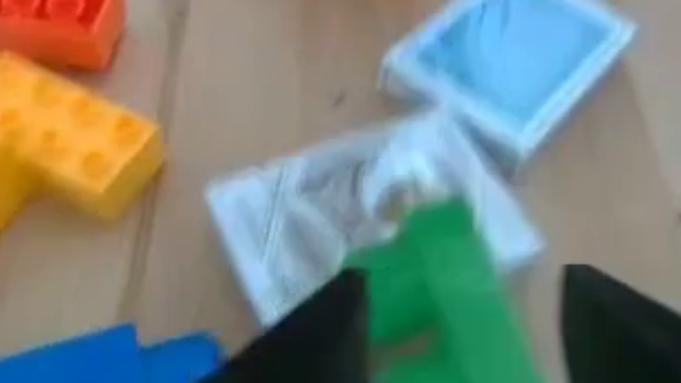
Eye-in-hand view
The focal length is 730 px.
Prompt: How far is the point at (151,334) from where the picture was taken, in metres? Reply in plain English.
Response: The point at (151,334) sits about 0.223 m away.

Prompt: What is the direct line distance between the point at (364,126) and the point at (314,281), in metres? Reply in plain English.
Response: Best guess: 0.078 m.

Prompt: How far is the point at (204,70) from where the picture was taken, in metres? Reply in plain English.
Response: Its depth is about 0.283 m.

